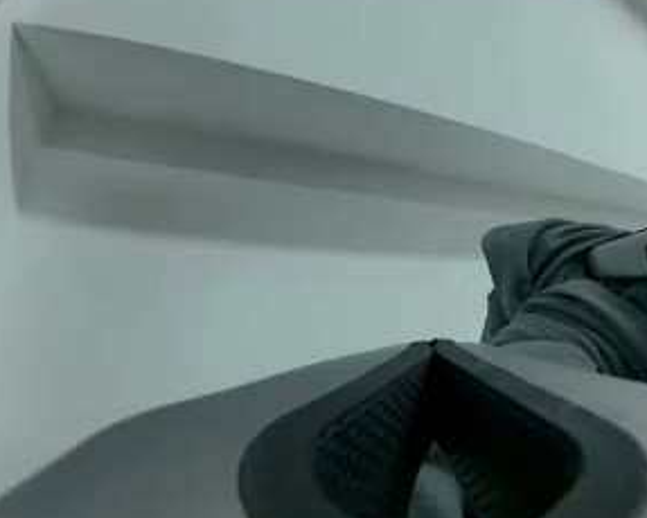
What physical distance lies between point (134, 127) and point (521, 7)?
798 millimetres

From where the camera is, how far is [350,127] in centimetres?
42.2

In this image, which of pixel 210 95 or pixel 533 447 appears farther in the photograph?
pixel 210 95

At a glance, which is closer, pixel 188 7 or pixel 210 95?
pixel 188 7

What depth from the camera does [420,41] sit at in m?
0.400

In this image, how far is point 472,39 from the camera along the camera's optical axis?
0.441m

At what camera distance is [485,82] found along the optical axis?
1.387ft

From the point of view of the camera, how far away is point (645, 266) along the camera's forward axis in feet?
0.493

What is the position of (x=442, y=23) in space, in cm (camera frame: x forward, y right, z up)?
(42.7, 17.3, 37.0)

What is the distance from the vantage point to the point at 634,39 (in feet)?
2.738

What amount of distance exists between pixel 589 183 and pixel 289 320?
2.075 ft

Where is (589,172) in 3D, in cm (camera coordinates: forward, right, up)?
(49.5, 49.5, 14.7)

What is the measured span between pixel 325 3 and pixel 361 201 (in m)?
0.284

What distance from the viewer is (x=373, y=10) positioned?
0.387 m

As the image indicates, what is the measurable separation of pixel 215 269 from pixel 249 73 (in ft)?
0.762

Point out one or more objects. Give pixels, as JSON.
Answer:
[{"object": "garment", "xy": [600, 309]}]

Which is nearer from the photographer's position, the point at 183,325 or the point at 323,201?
the point at 183,325

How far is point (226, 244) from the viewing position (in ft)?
1.450
